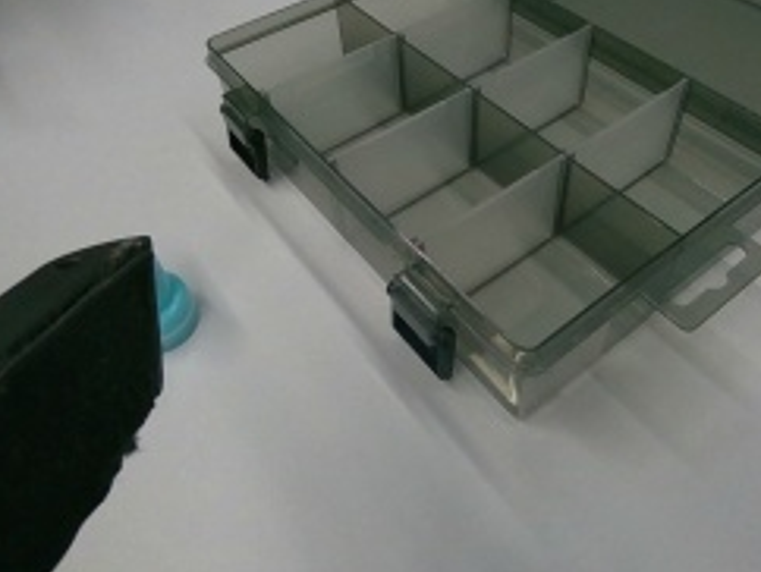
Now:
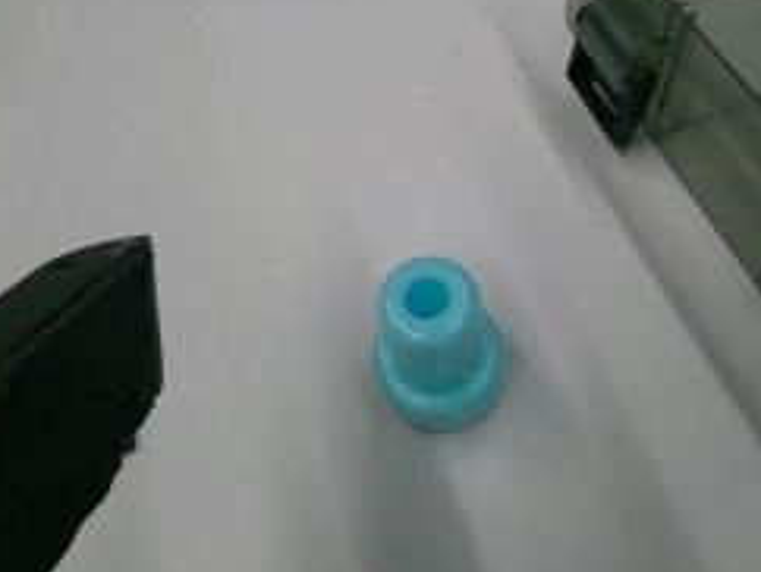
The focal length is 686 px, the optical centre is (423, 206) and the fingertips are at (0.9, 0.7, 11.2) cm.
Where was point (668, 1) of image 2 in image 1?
[252, 93]
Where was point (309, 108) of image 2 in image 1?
[68, 197]
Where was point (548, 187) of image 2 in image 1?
[224, 211]
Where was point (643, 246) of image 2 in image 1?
[282, 232]
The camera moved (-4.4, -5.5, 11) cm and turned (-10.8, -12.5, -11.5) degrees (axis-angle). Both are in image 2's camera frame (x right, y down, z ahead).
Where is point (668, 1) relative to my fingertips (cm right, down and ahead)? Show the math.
Same point in image 1: (252, 93)
Lens distortion: small
Corrected for the turn = (252, 93) rotated by (10.8, 12.5, 11.5) degrees = (439, -59)
Shift in x = 439 - 668 = -229 px
Pixels from centre = 439 - 423 = 16 px
Depth = (focal length * move right - pixels from centre * move ahead) / shift = (686 * (-4.4) - 16 * 11) / (-229) = (-3018.4 - 176) / (-229) = -3194.4 / (-229) = 13.9 cm
Right of the camera = (x - centre x) * depth / focal length = (668 - 423) * 13.9 / 686 = 5.0 cm
Down from the camera = (y - centre y) * depth / focal length = (1 - 206) * 13.9 / 686 = -4.2 cm
From the fingertips = (right, down, depth) - fingertips = (5.0, -4.2, 13.9) - (0.9, 0.7, 11.2) = (4.1, -4.9, 2.7) cm
If I closed now, would that point be between the fingertips? no
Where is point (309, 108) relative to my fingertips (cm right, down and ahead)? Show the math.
Same point in image 1: (68, 197)
Lens distortion: small
Corrected for the turn = (68, 197) rotated by (10.8, 12.5, 11.5) degrees = (254, 19)
Shift in y = 19 - 108 = -89 px
Pixels from centre = 19 - 206 = -187 px
Depth = (focal length * move down - pixels from centre * move ahead) / shift = (686 * (-5.5) - (-187) * 11) / (-89) = (-3773 - (-2057)) / (-89) = -1716 / (-89) = 19.3 cm
Right of the camera = (x - centre x) * depth / focal length = (309 - 423) * 19.3 / 686 = -3.2 cm
Down from the camera = (y - centre y) * depth / focal length = (108 - 206) * 19.3 / 686 = -2.8 cm
From the fingertips = (right, down, depth) - fingertips = (-3.2, -2.8, 19.3) - (0.9, 0.7, 11.2) = (-4.1, -3.5, 8.1) cm
If I closed now, would that point be between the fingertips? no
